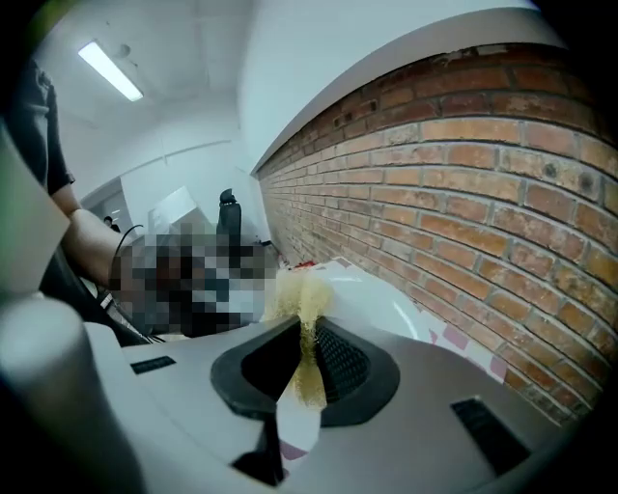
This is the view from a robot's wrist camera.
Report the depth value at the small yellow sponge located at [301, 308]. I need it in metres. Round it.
Approx. 0.10 m.
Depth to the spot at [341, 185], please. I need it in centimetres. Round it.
Approx. 61 cm.
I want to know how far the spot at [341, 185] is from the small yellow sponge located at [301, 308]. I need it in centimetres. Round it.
Approx. 61 cm.
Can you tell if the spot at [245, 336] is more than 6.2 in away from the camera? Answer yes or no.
No.
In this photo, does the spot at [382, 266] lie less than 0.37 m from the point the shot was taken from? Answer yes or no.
No.
